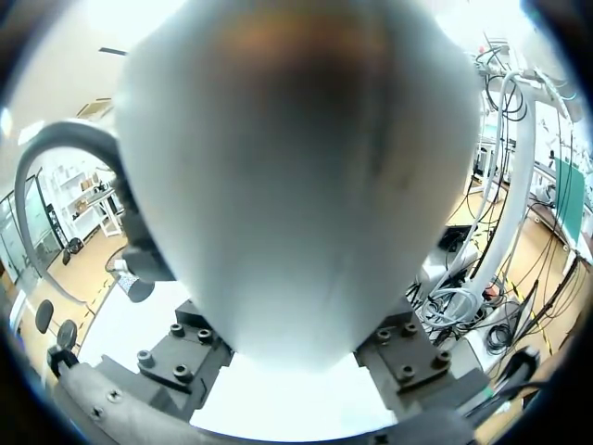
- Quick one: depth of the point at 459,267 in cm?
- The depth of the point at 459,267 is 76.6 centimeters.
- depth check: the point at 430,278 beyond the point at 177,299? Return a boolean.
- True
- Which one is less deep in the scene, the point at 457,273 or the point at 444,334?
- Comparing the point at 457,273 and the point at 444,334, the smaller distance from the camera belongs to the point at 444,334.
- 130 centimeters — is the point at 446,298 closer than that to the camera? Return a boolean.
- True
- Measure how far the point at 177,299 and the point at 450,315 are from each other. Use cm.
- A straight line from the point at 177,299 to the point at 450,315 would be 117.5 centimeters long.
- what is distance of the point at 450,315 to the camera
Use cm.
- The distance from the camera to the point at 450,315 is 69.2 centimeters.
- Say how far the point at 444,334 is from the point at 446,298. Use cm.
- The Euclidean distance from the point at 444,334 to the point at 446,298 measures 20.4 centimeters.
- dist the point at 430,278 to the point at 459,267 in cm?
- The estimated distance from the point at 459,267 to the point at 430,278 is 24.2 centimeters.
